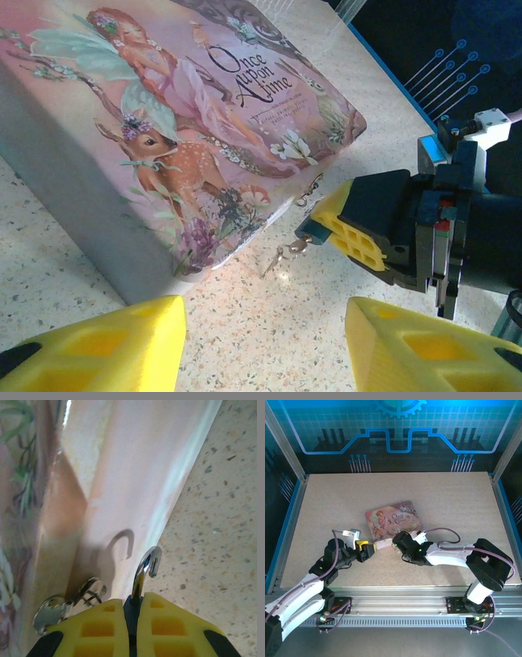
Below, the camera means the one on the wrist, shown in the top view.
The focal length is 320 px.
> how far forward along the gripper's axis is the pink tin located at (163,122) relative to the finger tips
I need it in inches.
About 3.8 inches along the axis.
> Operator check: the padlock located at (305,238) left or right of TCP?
Right, that's it.
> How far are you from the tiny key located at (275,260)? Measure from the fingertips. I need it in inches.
About 6.9 inches from the tiny key located at (275,260).
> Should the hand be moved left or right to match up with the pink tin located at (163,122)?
It's left for the pink tin located at (163,122).
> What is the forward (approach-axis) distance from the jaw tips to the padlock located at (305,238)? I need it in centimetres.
12.5 centimetres.
